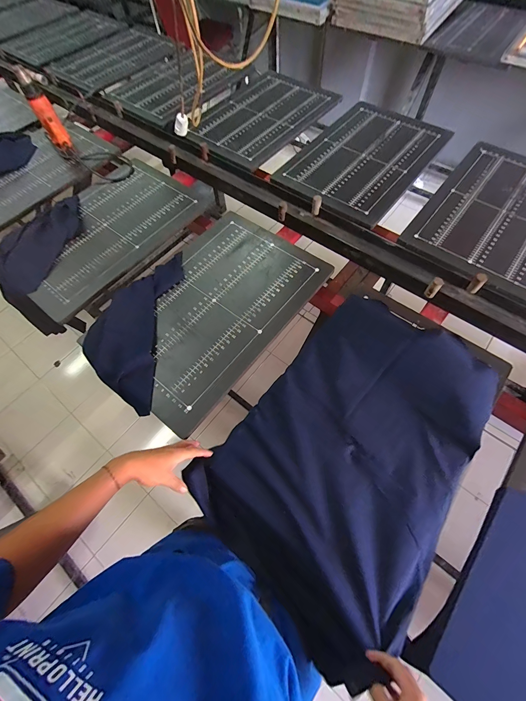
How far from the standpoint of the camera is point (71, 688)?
19.8 cm

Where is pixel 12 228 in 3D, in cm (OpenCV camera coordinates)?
(-89.9, -43.8, 106.3)

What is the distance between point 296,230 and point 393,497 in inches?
30.77

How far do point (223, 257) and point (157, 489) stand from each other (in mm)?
1226

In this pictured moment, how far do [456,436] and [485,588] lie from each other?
0.845ft

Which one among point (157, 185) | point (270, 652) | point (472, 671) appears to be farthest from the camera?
point (157, 185)

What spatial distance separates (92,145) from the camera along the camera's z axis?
4.005ft

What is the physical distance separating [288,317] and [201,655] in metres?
0.637

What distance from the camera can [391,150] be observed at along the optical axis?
109.4cm

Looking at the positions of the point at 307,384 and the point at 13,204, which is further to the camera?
the point at 13,204

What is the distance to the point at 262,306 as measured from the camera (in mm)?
794

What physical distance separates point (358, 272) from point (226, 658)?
0.966m

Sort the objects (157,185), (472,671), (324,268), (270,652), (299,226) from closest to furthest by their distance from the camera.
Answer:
(270,652) → (472,671) → (324,268) → (299,226) → (157,185)

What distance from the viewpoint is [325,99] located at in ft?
4.240

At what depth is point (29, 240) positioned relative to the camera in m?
0.945

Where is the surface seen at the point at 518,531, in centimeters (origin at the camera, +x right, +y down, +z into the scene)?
(47.8, 33.8, 55.4)

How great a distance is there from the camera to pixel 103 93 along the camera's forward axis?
56.14 inches

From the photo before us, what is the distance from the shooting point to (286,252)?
2.867 feet

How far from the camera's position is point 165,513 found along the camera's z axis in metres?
1.460

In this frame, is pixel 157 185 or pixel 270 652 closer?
pixel 270 652

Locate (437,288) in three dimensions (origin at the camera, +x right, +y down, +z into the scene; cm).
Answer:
(43.4, -15.4, 73.7)

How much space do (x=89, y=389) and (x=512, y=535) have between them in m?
1.943

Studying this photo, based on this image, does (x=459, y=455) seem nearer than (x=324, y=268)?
Yes
